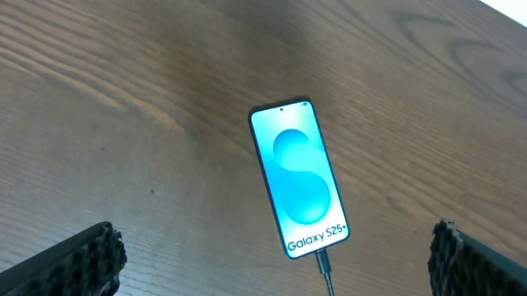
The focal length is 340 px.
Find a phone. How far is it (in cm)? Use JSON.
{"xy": [290, 145], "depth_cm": 36.0}
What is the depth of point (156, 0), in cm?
35.2
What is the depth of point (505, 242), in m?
0.432
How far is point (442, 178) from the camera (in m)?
0.420
